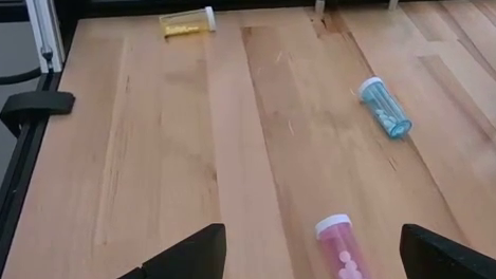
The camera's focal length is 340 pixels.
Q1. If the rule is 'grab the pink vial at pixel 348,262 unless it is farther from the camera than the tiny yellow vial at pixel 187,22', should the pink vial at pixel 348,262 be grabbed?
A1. Yes

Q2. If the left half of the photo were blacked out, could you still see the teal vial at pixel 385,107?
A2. Yes

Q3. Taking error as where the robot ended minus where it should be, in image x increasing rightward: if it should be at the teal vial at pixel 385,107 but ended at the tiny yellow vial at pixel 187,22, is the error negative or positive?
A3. Negative

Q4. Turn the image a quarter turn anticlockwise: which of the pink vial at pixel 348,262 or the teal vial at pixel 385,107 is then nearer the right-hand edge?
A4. The pink vial

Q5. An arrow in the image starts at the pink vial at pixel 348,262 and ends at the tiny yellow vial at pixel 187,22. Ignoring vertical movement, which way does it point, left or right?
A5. Left

